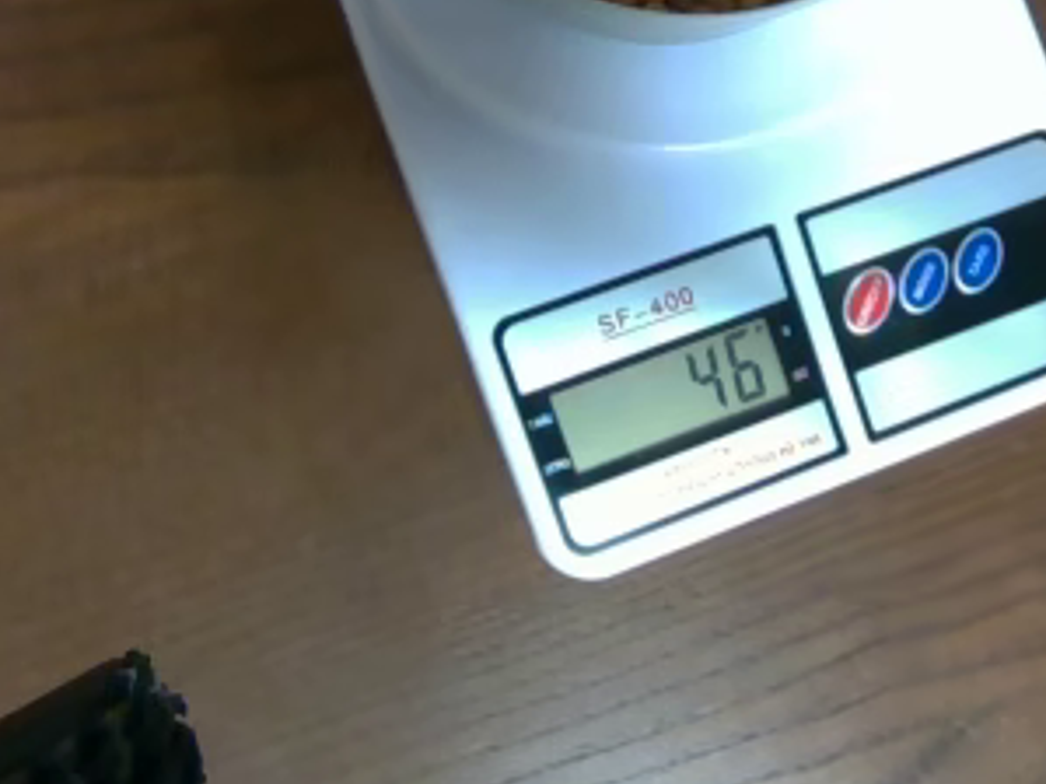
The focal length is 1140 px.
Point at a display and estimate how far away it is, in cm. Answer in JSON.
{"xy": [683, 390], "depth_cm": 25.6}
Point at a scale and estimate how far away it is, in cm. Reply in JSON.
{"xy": [760, 218], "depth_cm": 25.8}
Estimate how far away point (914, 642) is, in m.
0.278
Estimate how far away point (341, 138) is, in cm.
26.6
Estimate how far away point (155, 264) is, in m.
0.258
